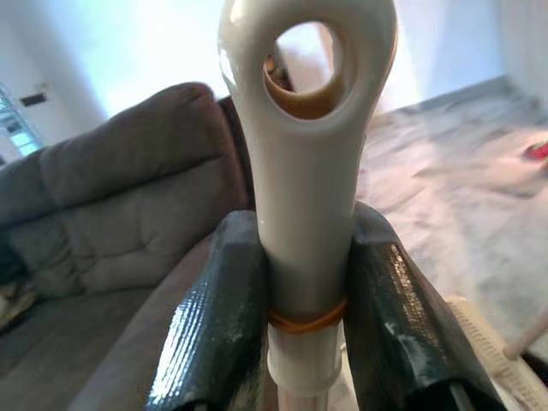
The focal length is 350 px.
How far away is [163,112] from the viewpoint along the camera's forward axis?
0.902 metres

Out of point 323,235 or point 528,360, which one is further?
point 528,360

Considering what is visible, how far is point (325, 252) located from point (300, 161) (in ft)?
0.070

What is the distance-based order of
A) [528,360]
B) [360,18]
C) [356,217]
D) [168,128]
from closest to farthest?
[360,18] < [356,217] < [528,360] < [168,128]

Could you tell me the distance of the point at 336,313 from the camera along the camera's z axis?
0.084 meters

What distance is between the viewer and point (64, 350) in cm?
90.3

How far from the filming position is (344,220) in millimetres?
70

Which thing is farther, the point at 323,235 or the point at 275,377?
the point at 275,377

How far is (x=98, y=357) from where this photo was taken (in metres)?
0.843

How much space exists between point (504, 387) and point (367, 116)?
803 mm

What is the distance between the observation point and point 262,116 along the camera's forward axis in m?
0.061

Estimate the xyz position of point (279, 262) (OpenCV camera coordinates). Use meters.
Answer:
(0.001, 0.012, 0.075)

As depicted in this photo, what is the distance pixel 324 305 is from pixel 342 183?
0.032 m

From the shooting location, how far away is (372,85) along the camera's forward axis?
61mm

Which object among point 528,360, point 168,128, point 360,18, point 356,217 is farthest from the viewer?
point 168,128

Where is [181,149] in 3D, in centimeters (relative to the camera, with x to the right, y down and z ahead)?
(-24.5, -14.6, 90.6)

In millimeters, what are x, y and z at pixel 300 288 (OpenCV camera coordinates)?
(6, 19, 78)

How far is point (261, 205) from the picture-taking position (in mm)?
75

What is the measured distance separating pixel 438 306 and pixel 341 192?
26 millimetres

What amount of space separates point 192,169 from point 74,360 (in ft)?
1.825

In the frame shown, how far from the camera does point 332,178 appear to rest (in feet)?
0.207

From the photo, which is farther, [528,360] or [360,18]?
[528,360]

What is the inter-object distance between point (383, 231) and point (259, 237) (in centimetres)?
2.7
